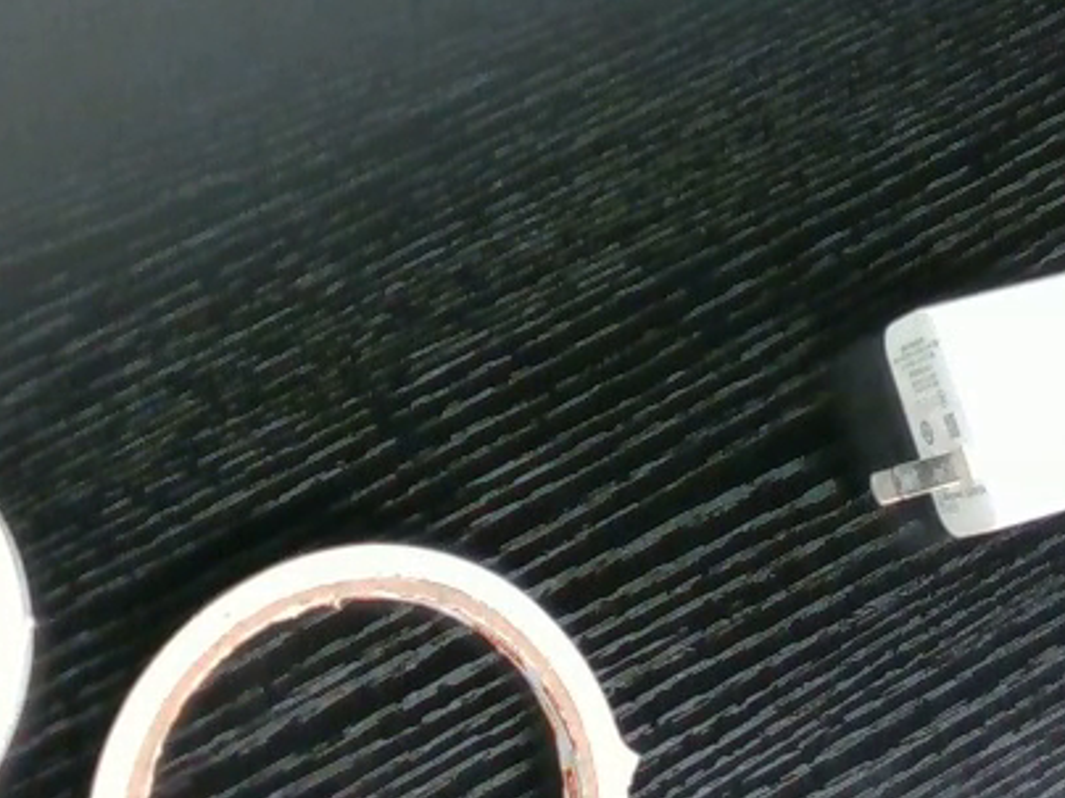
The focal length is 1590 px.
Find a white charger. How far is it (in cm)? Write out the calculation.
Location: (1037, 399)
Edges: (984, 290), (1054, 514)
Size in pixels = sqrt((1054 - 984)^2 + (514 - 290)^2) = 235 px
Actual size: about 4.7 cm
Depth = focal length * actual size / size in pixels = 1590 * 4.7 / 235 = 31.8 cm
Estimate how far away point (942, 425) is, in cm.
32.8
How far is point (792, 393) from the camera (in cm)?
34.1
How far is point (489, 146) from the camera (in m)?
0.345
